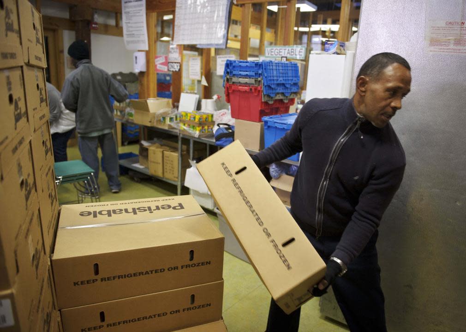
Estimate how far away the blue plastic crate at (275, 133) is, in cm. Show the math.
Opposite edges: (292, 112), (292, 161)
Physical size: about 35.2 cm
Size in pixels = 161 - 112 = 49 px
Focal length: about 340 px
Depth = focal length * physical size / size in pixels = 340 * 35.2 / 49 = 244.2 cm
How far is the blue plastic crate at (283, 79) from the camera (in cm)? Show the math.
Opposite edges: (262, 79), (300, 79)
Physical size: about 29.8 cm
Size in pixels = 300 - 262 = 38 px
Depth = focal length * physical size / size in pixels = 340 * 29.8 / 38 = 266.6 cm
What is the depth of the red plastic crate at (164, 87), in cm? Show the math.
Opposite edges: (156, 87), (171, 87)
Physical size: about 25.2 cm
Size in pixels = 171 - 156 = 15 px
Depth = focal length * physical size / size in pixels = 340 * 25.2 / 15 = 571.2 cm
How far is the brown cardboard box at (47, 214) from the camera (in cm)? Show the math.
Opposite edges: (42, 165), (52, 250)
Physical size: about 28.6 cm
Size in pixels = sqrt((52 - 42)^2 + (250 - 165)^2) = 86 px
Depth = focal length * physical size / size in pixels = 340 * 28.6 / 86 = 113.1 cm
